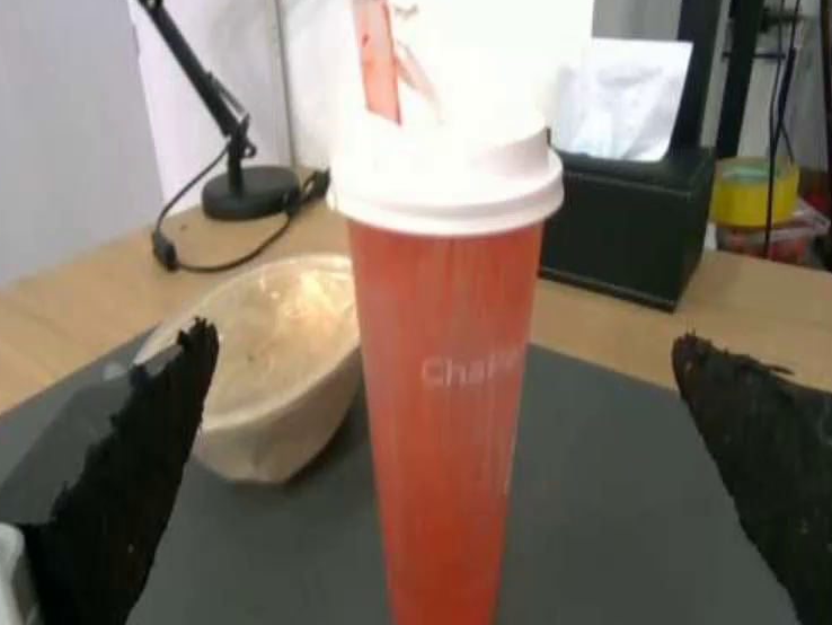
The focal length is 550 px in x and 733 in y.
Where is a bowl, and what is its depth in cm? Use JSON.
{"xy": [286, 332], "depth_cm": 43.4}
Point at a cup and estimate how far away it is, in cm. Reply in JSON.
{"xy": [444, 205], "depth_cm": 16.0}
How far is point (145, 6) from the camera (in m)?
0.791
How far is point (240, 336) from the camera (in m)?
0.413
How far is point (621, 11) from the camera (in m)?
0.693
